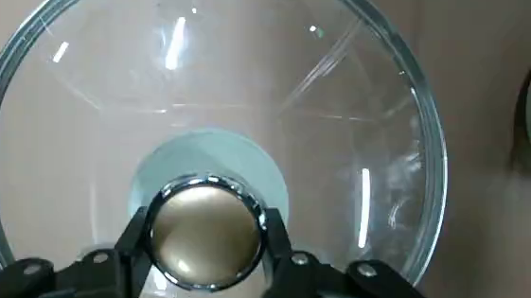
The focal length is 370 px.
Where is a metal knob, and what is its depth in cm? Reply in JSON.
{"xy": [207, 225], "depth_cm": 13.6}
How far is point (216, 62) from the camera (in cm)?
39.1
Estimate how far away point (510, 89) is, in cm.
38.2
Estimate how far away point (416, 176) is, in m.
0.246
